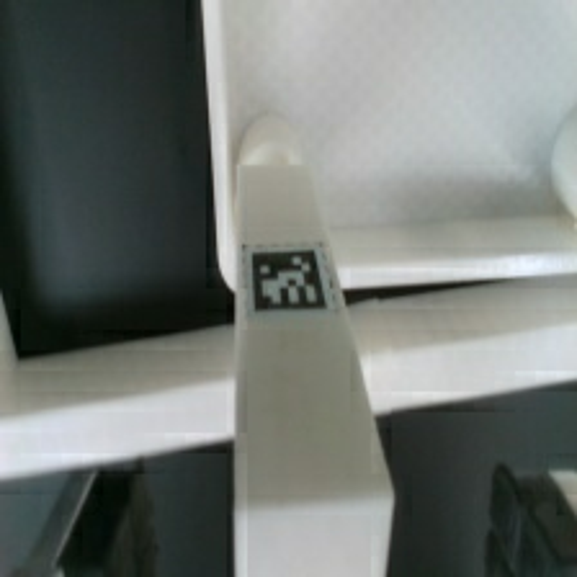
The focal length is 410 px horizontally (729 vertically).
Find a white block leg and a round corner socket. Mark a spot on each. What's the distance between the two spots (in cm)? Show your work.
White block leg: pixel (312, 490), depth ≈ 7.9 cm
Round corner socket: pixel (269, 140), depth ≈ 18.0 cm
Gap across the image ≈ 6.0 cm
Depth gap = 18.0 - 7.9 = 10.1 cm
Distance = √(gap across the image² + depth gap²) = √(6.0² + 10.1²) = 11.7 cm
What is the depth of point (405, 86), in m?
0.201
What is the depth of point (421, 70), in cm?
19.9
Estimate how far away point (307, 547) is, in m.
0.080
